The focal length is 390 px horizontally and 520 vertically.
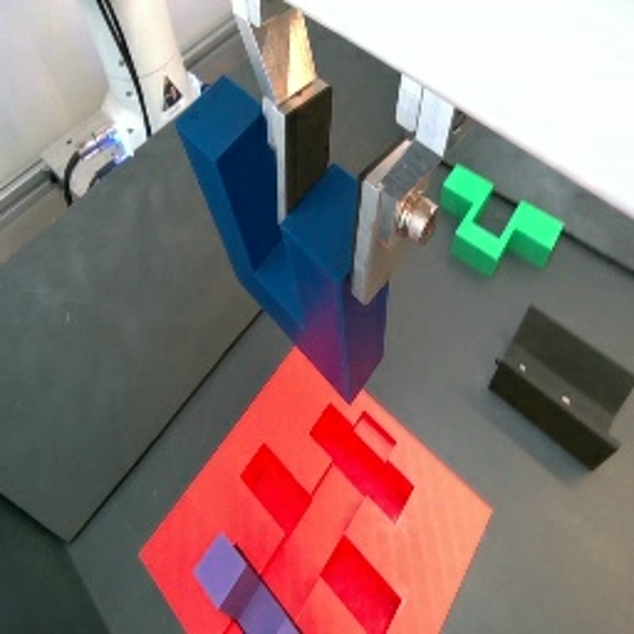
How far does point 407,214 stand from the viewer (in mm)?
116

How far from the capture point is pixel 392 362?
48.1 cm

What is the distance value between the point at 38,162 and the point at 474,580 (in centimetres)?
87.1

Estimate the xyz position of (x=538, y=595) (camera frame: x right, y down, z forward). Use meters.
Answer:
(0.216, 0.195, 0.362)

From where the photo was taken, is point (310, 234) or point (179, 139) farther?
point (179, 139)

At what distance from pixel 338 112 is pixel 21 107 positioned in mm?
628

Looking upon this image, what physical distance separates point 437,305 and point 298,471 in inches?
10.14

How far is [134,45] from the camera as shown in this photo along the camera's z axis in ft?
1.678

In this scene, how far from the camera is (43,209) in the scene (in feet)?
2.439

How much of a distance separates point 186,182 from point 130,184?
6.4 centimetres

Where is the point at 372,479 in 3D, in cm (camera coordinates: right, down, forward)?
(6.6, 12.6, 40.7)

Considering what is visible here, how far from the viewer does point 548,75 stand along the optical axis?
0.060 metres

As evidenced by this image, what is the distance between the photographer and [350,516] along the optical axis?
364 mm

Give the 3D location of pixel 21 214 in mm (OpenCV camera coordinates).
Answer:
(-539, -148, 718)

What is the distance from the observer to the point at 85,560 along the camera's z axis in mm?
405

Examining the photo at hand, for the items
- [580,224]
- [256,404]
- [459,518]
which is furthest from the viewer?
[580,224]

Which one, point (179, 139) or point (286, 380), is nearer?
point (286, 380)

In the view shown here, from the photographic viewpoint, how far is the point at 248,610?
33.5 centimetres

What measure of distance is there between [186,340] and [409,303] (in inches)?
11.35

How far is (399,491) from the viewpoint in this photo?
0.387 metres

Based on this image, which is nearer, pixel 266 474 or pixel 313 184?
pixel 313 184

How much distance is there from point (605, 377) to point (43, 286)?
0.603m

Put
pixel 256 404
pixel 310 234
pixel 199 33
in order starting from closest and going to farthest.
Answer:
1. pixel 310 234
2. pixel 256 404
3. pixel 199 33
